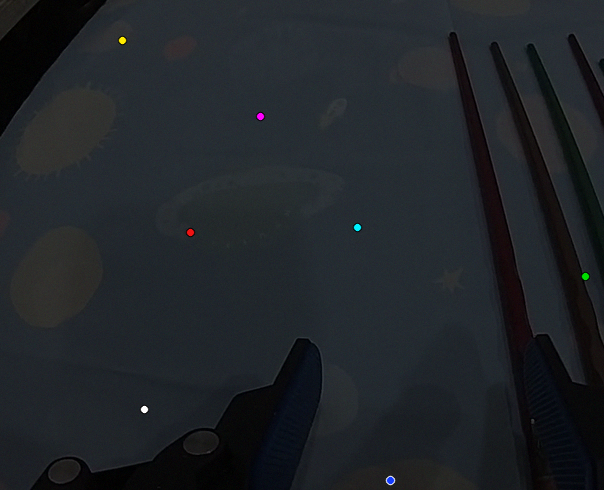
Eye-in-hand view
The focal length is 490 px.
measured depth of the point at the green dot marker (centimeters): 15.3
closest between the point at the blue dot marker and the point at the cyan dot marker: point at the blue dot marker
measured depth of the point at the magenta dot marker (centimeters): 22.0
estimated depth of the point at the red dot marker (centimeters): 18.9
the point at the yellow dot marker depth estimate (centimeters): 28.0
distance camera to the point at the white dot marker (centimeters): 15.2
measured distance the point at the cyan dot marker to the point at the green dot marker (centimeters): 8.5
